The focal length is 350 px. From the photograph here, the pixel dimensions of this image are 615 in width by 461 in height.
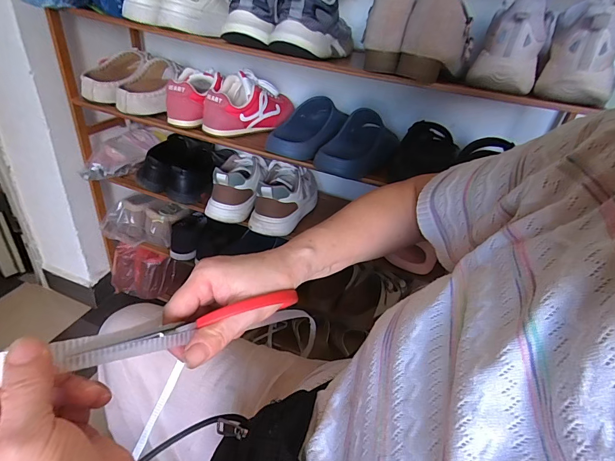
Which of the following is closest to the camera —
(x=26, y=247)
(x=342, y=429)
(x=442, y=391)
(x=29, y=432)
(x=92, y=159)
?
(x=29, y=432)

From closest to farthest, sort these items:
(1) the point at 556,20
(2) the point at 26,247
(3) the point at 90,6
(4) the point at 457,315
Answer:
(4) the point at 457,315 < (1) the point at 556,20 < (3) the point at 90,6 < (2) the point at 26,247

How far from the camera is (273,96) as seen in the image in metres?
0.753

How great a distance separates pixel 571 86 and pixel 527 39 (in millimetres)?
83

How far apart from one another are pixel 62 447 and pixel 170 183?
2.267 ft

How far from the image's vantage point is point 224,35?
0.568m

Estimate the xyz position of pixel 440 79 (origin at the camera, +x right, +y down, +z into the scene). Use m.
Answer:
(0.195, -0.221, 0.517)

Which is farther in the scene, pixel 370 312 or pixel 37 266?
pixel 37 266

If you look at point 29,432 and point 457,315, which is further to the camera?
point 457,315

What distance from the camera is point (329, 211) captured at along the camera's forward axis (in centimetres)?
89.4

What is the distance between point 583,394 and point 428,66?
0.457m

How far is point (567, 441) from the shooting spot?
14.3cm

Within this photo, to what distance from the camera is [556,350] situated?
0.170m

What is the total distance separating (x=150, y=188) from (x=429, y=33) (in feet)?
2.106

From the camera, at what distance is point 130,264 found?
3.191 ft

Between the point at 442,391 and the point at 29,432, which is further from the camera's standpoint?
the point at 442,391

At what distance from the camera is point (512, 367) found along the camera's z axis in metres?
0.174

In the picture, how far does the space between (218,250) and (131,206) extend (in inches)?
10.53

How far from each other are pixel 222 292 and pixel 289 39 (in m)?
0.423

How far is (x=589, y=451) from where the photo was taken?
0.450 feet

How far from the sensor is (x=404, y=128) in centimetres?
77.9

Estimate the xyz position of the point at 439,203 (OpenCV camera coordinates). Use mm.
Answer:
(122, -25, 329)

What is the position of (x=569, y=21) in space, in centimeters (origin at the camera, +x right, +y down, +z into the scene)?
(36.4, -29.1, 49.2)
